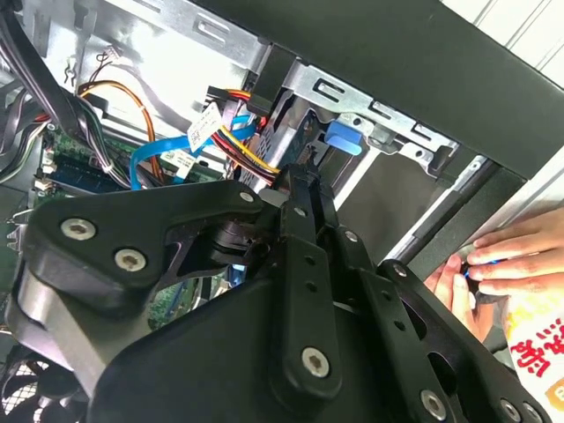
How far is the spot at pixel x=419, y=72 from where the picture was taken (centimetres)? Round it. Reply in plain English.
The spot at pixel x=419, y=72 sits 13 centimetres from the camera.
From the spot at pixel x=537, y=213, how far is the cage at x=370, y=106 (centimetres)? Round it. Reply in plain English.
The cage at x=370, y=106 lies at a distance from the spot at pixel x=537, y=213 of about 39 centimetres.
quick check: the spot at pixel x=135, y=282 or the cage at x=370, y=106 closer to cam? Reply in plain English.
Weighing the spot at pixel x=135, y=282 against the cage at x=370, y=106 for camera distance, the nearer is the spot at pixel x=135, y=282.
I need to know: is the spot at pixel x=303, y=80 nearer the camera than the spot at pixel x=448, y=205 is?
Yes.
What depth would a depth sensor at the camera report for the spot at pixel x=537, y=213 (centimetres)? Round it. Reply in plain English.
The distance between the camera and the spot at pixel x=537, y=213 comes out to 41 centimetres.
